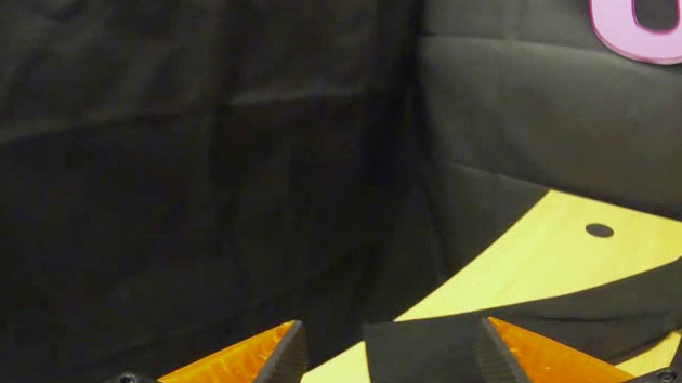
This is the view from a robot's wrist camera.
Query: Camera-to-spot at pixel [573, 111] range? Use centimetres.
Result: 58.4 centimeters.
Query: Estimate how far from the lens the spot at pixel [174, 229] is. Use centimetres.
Result: 43.9 centimeters.
Query: From where the camera stands, is the spot at pixel [442, 196] or the spot at pixel [181, 56] closer?
Result: The spot at pixel [181, 56].
Query: The spot at pixel [204, 111] nearer to the lens than the spot at pixel [125, 107]? Write 1 for yes and 0 for no.
Result: 0
Query: how far between the spot at pixel [624, 365] and the spot at pixel [204, 111]
Use centimetres.
Result: 60.0 centimeters.
Query: Tell me the distance between the camera and the spot at pixel [624, 365]. Use centimetres.
Result: 21.0 centimeters.
